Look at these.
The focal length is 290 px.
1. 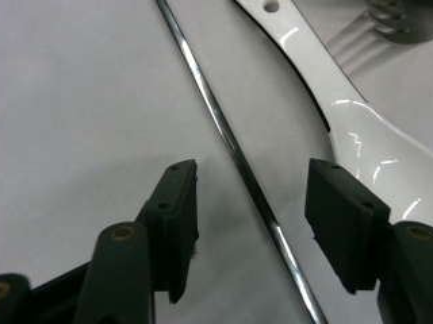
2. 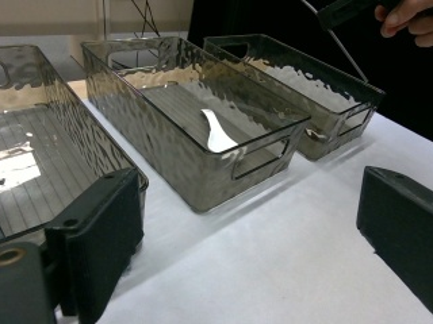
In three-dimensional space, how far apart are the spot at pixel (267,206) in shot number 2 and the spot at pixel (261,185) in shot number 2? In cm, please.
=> approximately 3.0 cm
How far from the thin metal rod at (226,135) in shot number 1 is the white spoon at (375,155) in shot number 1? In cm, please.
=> approximately 6.0 cm
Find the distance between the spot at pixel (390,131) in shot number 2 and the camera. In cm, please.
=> approximately 50.9 cm
